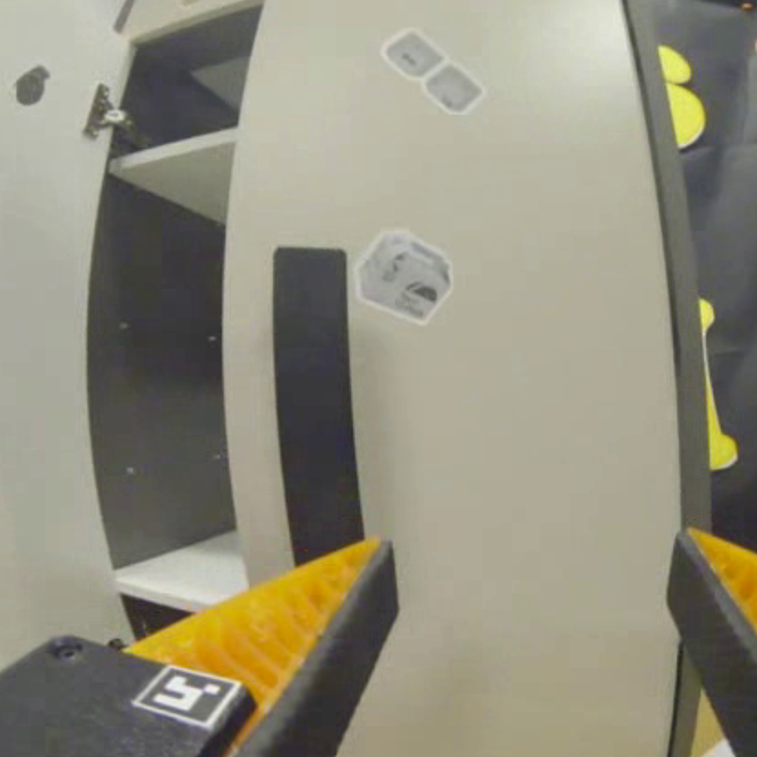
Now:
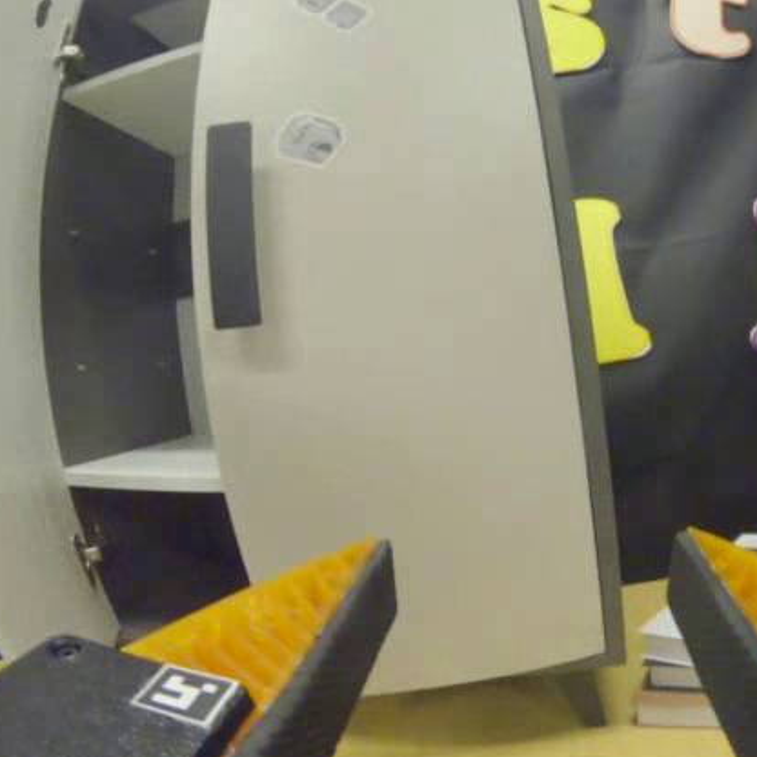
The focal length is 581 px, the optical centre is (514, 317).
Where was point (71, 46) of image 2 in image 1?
[115, 112]
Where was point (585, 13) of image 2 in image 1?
[684, 83]
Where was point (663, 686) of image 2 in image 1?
out of view
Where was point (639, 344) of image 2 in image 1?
[726, 455]
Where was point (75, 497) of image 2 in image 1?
[127, 607]
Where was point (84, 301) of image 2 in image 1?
[131, 398]
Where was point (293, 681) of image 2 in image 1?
on the gripper
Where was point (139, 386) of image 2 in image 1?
[190, 481]
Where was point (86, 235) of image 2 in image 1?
[134, 326]
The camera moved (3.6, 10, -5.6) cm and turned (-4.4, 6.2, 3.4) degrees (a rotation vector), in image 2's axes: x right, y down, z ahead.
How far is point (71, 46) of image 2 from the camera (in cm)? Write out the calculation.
In image 1: (115, 112)
Lens distortion: too large to triangulate
Depth by eye ≈ 41.8 cm
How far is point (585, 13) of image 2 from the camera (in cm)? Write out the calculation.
In image 1: (684, 83)
Lens distortion: too large to triangulate
Depth by eye ≈ 95.5 cm
